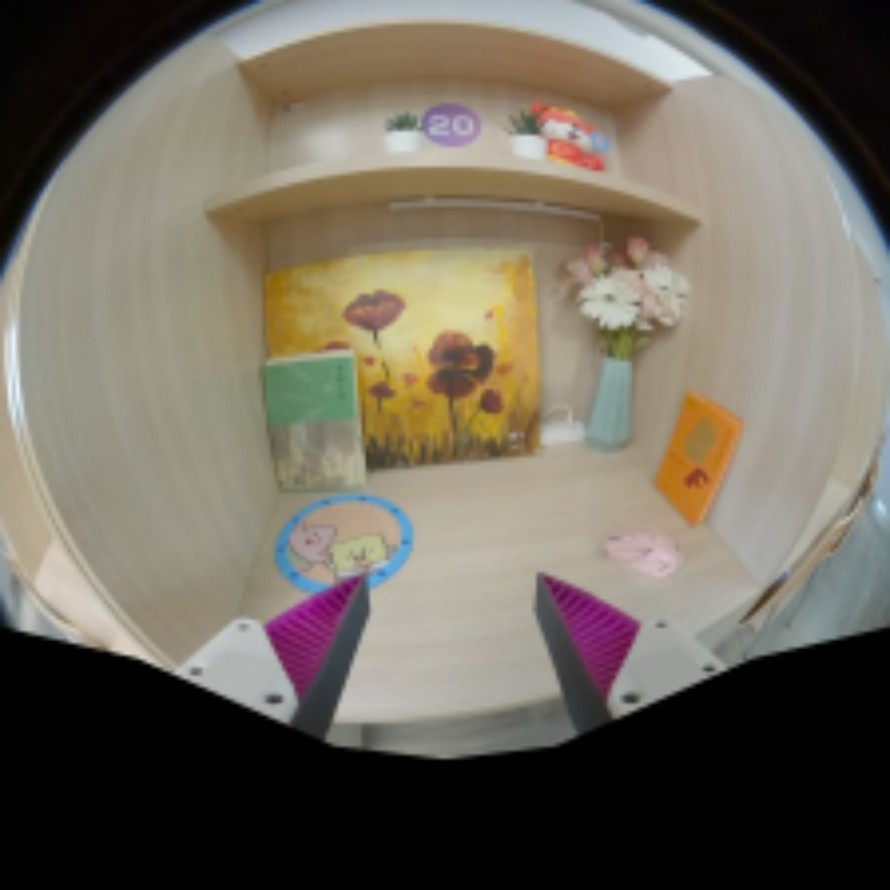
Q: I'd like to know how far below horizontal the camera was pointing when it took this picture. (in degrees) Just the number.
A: 30
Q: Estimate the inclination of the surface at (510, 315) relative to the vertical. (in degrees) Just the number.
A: 12
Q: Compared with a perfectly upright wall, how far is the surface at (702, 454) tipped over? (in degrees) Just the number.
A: 7
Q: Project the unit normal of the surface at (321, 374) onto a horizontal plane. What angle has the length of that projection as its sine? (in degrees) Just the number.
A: 77
